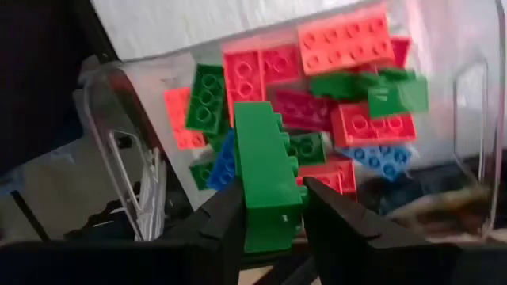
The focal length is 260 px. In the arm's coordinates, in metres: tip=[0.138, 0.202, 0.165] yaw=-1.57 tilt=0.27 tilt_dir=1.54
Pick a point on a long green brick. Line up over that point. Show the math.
Long green brick: pixel (265, 171)
Spot straight below the gripper: (278, 187)
Error right in the picture ≈ -0.003 m
Error up in the picture ≈ 0.012 m
Picture right, in the arm's axes = (cos(yaw), sin(yaw)) = (cos(-1.57), sin(-1.57)) = (0.001, -1.000)
Picture up, in the arm's axes = (-sin(yaw), cos(yaw)) = (1.000, 0.001)
Move = error right * picture right + error up * picture up = -0.003 * (0.001, -1.000) + 0.012 * (1.000, 0.001) = (0.012, 0.003) m
Goal = tip + move = (0.138, 0.202) + (0.012, 0.003) = (0.150, 0.205) m
Distance to move = sqrt(0.012^2 + 0.003^2) = 0.012 m
Lined up already (within 0.02 m)? 0.012 < 0.02, so yes
